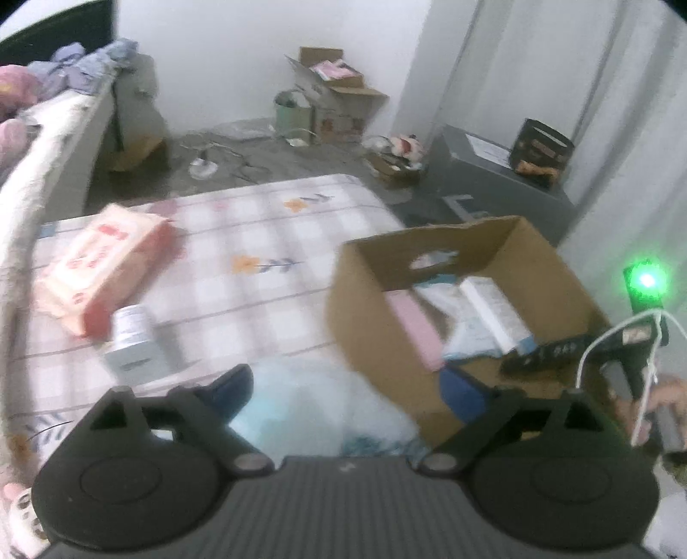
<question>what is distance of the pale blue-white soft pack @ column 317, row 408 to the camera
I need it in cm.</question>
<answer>19.6cm</answer>
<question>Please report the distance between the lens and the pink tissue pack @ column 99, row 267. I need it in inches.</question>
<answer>10.8in</answer>
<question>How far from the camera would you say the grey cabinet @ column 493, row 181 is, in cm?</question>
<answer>92.9cm</answer>
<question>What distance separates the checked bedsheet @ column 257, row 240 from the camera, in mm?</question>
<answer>414mm</answer>
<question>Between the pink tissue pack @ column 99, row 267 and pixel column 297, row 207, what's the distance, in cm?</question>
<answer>29.8cm</answer>
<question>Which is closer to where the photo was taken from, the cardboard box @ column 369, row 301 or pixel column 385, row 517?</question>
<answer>pixel column 385, row 517</answer>
